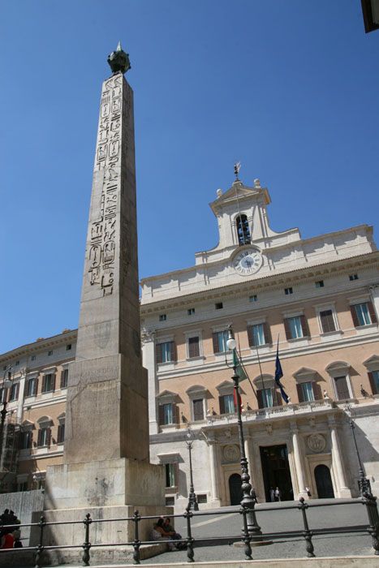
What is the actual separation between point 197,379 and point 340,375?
28.0 ft

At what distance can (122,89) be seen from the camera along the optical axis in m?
12.8

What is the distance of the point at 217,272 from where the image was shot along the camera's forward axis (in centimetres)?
3145

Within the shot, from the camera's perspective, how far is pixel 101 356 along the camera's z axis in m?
8.97

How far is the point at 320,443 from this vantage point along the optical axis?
24812 millimetres

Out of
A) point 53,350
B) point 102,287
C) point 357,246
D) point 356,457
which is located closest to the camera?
point 102,287

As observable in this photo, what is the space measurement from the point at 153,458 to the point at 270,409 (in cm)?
773

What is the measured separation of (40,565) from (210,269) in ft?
84.2

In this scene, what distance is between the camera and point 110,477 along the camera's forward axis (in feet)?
25.1

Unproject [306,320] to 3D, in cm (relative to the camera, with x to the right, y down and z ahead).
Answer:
(701, 221, 2789)

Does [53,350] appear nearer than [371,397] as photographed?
No

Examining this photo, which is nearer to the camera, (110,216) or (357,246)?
(110,216)

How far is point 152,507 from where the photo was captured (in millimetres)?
8148

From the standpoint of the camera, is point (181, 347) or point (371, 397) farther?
point (181, 347)

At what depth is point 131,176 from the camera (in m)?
11.5

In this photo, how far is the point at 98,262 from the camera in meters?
10.1

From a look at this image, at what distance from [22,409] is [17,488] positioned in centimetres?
552

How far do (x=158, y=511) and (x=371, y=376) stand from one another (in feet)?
65.0

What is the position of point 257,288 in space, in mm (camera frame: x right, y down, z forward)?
(4327, 283, 29516)

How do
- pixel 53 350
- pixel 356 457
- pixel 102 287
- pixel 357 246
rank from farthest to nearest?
pixel 53 350 > pixel 357 246 > pixel 356 457 > pixel 102 287

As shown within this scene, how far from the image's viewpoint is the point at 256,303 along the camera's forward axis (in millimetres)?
29453

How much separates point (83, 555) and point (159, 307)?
81.9ft

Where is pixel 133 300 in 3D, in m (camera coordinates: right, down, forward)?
(-1.21, 0.36, 10.07)
